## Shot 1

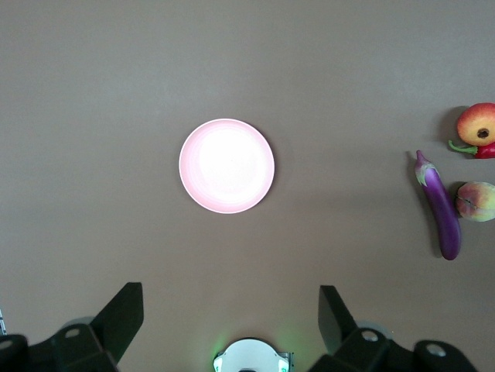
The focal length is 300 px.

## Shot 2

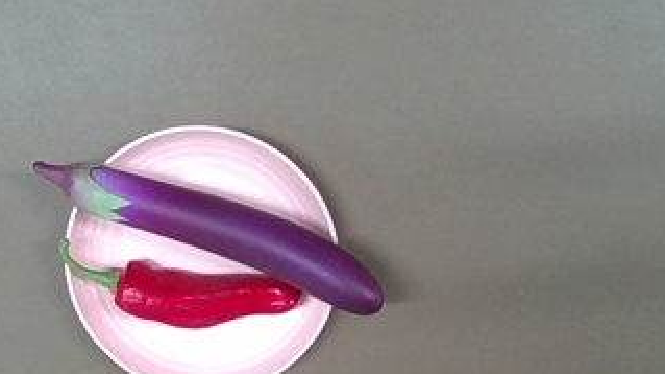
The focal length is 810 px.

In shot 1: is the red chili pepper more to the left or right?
Right.
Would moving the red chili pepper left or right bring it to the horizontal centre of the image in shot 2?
Right.
